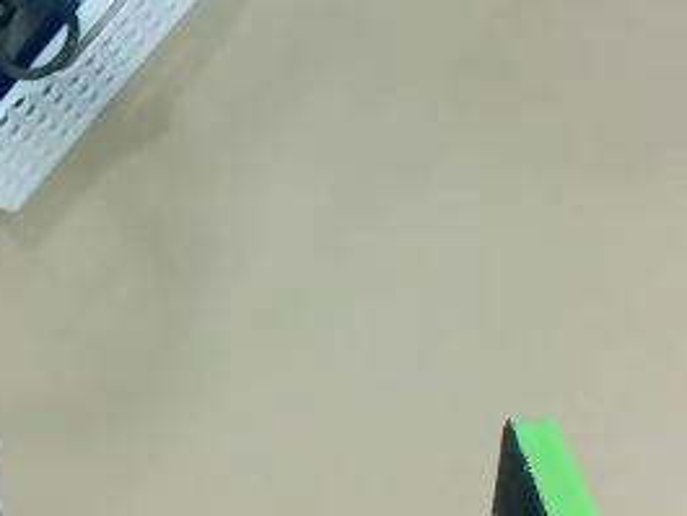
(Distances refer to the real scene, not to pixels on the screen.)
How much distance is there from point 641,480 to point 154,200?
0.26 meters

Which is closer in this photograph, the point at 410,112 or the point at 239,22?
the point at 410,112

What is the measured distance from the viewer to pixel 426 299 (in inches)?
15.95

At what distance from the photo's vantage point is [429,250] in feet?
1.34

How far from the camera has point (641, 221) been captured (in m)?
0.39

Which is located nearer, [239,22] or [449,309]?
[449,309]

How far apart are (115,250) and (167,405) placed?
0.08 meters

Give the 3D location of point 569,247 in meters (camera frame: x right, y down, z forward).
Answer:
(0.097, -0.004, 0.397)

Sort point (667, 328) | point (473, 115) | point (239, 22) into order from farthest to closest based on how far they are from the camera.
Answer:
point (239, 22), point (473, 115), point (667, 328)

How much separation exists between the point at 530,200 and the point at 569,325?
0.06 meters

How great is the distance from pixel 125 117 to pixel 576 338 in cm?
24.0

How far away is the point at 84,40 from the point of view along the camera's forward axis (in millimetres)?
394

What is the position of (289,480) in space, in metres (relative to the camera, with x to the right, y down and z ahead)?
(-0.022, 0.096, 0.398)

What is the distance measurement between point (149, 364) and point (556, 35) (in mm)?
240

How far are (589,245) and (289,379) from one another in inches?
5.58

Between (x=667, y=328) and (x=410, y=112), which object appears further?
(x=410, y=112)

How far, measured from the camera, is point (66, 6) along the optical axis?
0.39 meters

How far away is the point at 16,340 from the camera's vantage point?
440 mm

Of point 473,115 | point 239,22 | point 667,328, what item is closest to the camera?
point 667,328

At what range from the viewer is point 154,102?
1.492 feet

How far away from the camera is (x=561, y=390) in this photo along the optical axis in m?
0.38

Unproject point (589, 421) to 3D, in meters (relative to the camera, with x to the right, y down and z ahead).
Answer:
(0.102, 0.068, 0.379)

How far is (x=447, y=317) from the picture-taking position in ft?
1.32
